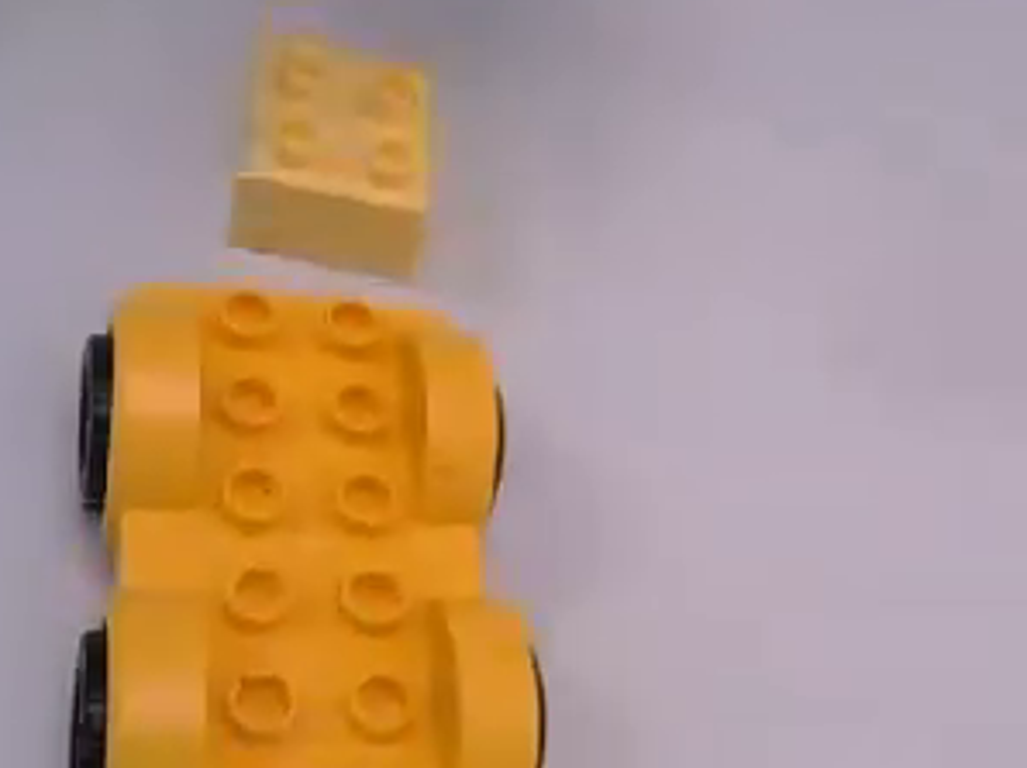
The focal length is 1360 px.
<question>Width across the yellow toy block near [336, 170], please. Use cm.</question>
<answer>3 centimetres.</answer>
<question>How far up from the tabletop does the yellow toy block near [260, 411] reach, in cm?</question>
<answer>3 centimetres.</answer>
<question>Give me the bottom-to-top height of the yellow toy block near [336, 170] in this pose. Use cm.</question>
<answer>2 centimetres.</answer>
